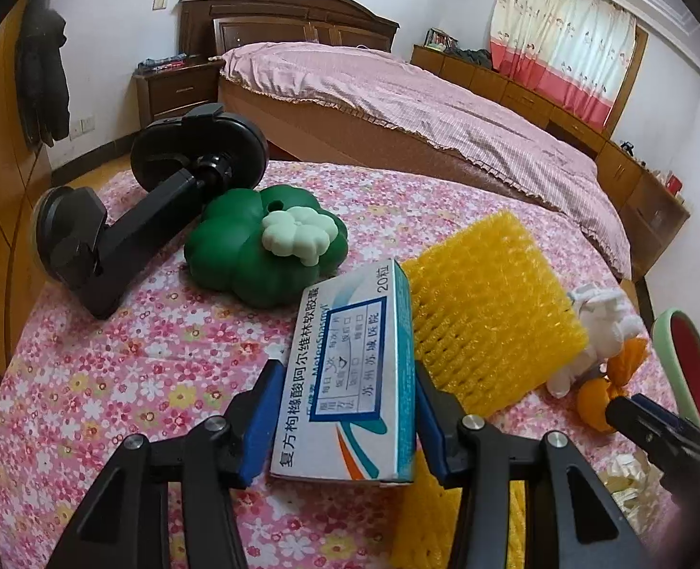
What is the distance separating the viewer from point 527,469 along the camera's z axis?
0.06 m

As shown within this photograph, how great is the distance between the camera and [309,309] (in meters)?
0.13

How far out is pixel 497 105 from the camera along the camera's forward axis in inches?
64.58

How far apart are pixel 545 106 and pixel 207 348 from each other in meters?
3.26

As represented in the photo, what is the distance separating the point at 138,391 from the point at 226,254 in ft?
0.26

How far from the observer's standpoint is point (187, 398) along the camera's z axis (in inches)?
4.18

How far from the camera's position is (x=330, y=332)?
114 millimetres

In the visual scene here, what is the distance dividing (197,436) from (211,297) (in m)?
0.09

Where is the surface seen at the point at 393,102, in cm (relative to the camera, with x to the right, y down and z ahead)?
(14.8, -61.5, 85.1)

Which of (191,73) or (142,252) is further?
(191,73)

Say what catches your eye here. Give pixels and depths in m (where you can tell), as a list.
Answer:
- green clover-shaped toy (267,248): 0.133 m
- yellow foam net (487,310)
- black suction-cup holder (129,224): 0.117 m

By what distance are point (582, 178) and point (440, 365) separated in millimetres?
1061

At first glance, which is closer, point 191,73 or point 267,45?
point 191,73

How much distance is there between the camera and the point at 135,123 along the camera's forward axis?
47.49 inches

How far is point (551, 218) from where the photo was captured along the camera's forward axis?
312 mm

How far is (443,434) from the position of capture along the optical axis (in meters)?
0.07

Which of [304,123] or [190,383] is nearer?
[190,383]

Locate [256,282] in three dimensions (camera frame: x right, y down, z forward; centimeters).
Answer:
(-4.5, -0.1, 13.7)
